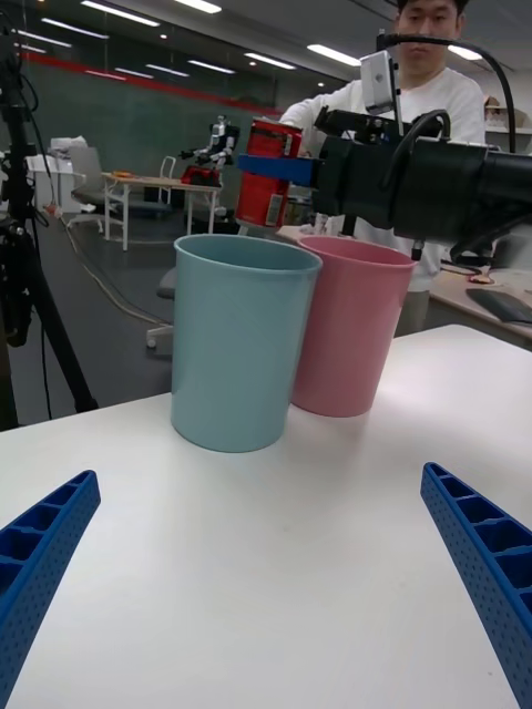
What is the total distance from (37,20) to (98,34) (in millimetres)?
575

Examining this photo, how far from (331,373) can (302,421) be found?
68 millimetres

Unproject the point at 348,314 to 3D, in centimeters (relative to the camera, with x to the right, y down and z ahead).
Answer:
(9.3, -4.7, 48.3)

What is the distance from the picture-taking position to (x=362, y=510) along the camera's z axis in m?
0.406

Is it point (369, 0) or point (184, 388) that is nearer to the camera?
point (184, 388)

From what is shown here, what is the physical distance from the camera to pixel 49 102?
458.7 cm

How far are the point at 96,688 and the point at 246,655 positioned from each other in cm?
8.8

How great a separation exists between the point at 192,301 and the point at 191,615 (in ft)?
0.794

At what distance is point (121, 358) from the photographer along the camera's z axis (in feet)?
7.449

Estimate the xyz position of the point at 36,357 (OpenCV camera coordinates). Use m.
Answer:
(-1.095, 0.002, 2.079)

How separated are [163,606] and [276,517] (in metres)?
0.121

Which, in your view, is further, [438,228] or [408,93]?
[408,93]

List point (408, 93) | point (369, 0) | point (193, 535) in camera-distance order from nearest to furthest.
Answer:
point (193, 535) → point (408, 93) → point (369, 0)

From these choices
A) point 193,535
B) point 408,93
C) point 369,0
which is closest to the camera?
point 193,535

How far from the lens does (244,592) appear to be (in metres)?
0.310

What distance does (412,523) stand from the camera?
15.78 inches

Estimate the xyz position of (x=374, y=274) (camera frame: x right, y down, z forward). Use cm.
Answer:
(11.5, -8.7, 45.8)

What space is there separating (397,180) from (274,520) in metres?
0.303

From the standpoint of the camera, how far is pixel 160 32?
471.6cm

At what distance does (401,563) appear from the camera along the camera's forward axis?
0.361 m

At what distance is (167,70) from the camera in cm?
502.7

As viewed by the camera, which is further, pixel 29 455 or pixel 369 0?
pixel 369 0

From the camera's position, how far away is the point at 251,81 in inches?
210.78
